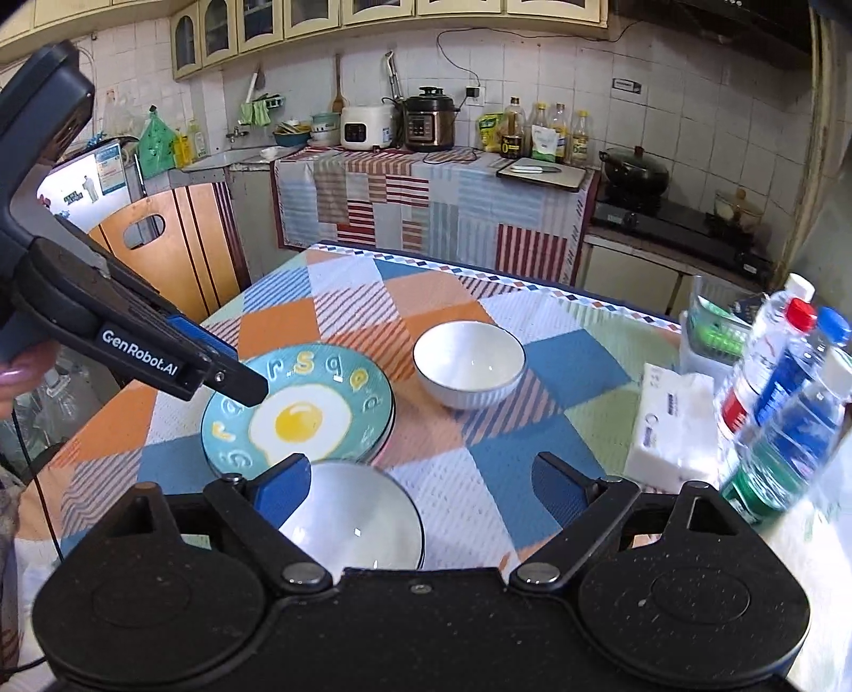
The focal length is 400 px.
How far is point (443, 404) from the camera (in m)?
0.414
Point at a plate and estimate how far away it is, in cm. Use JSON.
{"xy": [329, 402], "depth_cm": 41.8}
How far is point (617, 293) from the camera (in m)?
1.256
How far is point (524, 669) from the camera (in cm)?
3.8
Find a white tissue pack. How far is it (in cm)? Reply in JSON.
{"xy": [676, 441], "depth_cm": 32.1}
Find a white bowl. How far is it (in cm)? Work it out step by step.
Location: (468, 363)
Endpoints: (415, 365), (524, 365)
Apparent size = 524 - 415 = 109 px
True size ≈ 11.6 cm
Depth = focal length * true size / apparent size = 400 * 11.6 / 109 = 42.6 cm
